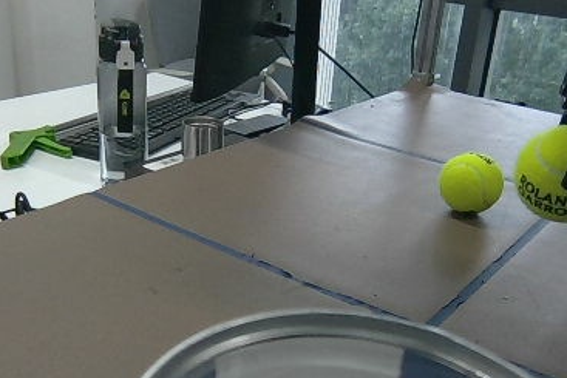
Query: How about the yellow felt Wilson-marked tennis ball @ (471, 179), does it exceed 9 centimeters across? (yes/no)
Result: no
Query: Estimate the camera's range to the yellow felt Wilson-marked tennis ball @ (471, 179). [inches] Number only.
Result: 29.7
